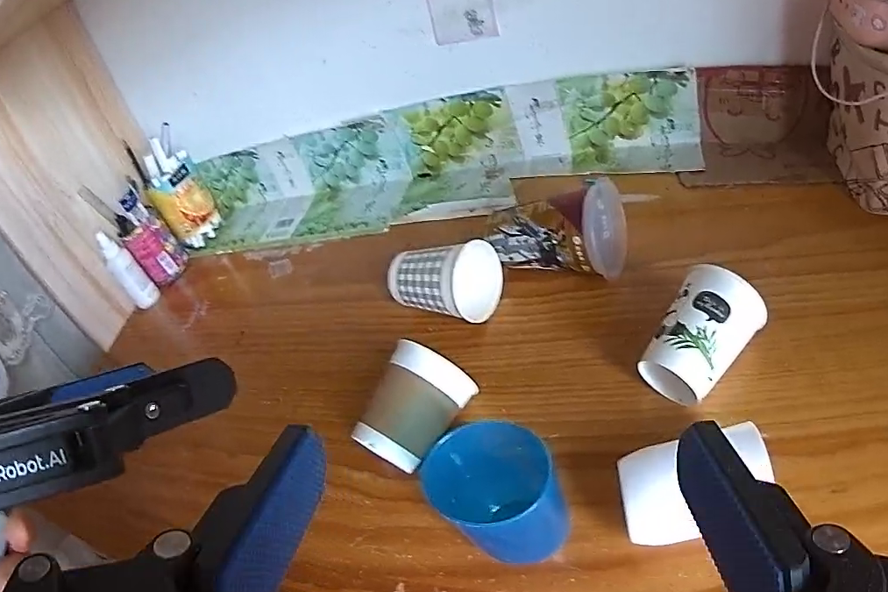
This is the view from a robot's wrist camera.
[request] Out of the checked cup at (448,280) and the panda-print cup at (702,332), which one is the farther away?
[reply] the checked cup
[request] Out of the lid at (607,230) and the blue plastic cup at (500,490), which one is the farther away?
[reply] the lid
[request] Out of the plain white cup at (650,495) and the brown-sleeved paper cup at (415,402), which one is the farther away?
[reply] the brown-sleeved paper cup
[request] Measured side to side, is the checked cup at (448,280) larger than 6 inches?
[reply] no
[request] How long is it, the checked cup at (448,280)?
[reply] approx. 4.1 inches
